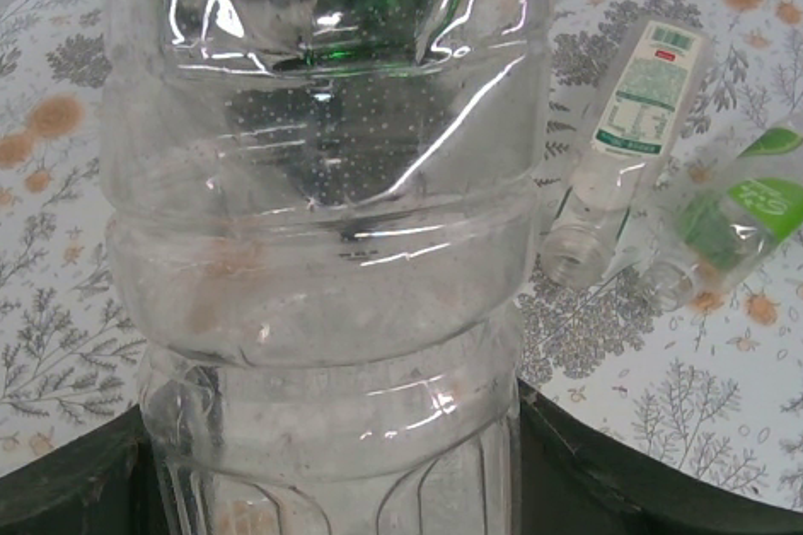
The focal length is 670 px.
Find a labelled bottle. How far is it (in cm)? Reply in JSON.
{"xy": [633, 121], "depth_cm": 42.0}
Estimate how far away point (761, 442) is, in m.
0.392
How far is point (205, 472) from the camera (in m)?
0.094
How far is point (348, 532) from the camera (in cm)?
8.9
